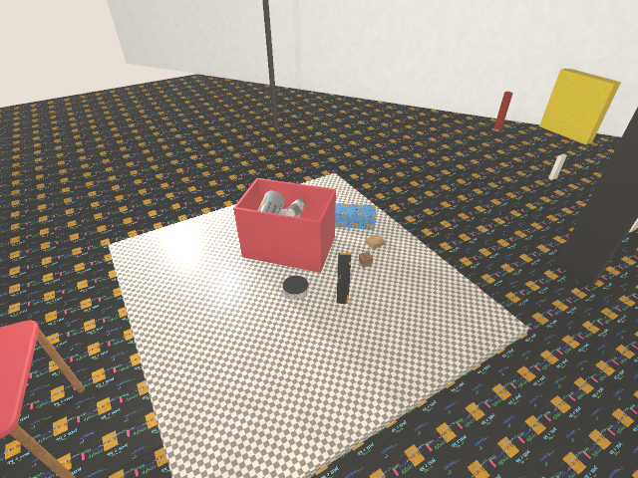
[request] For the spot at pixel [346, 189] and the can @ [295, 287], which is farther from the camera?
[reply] the spot at pixel [346, 189]
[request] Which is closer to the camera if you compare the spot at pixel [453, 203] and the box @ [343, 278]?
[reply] the box @ [343, 278]
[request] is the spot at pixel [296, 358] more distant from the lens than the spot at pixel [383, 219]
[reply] nope
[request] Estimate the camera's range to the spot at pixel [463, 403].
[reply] 163 cm
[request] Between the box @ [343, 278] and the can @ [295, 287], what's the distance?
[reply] 18 cm
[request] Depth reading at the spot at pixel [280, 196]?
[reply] 135 cm
